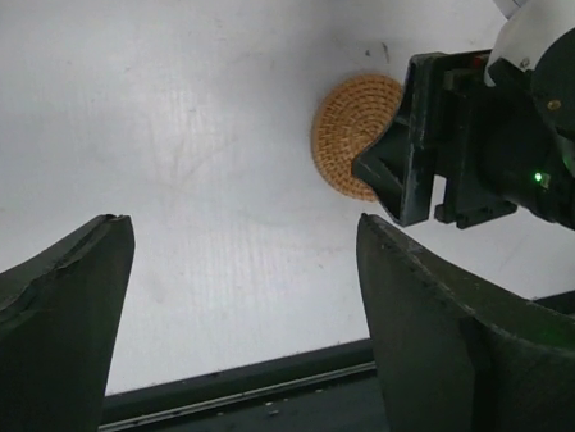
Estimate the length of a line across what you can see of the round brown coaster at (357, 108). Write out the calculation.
True span ≈ 9.0 cm
Edges: (336, 189), (366, 75)
Apparent span = √((366 − 336)² + (189 − 75)²) = 118 px
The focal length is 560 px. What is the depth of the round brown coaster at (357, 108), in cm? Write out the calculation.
Depth = focal length × true span ÷ apparent span = 560 × 9.0 ÷ 118 = 42.7 cm
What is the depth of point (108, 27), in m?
0.369
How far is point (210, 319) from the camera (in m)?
0.419
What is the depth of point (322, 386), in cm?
45.8
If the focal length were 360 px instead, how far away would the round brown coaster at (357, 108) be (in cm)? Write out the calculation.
Depth = focal length × true span ÷ apparent span = 360 × 9.0 ÷ 118 = 27.5 cm
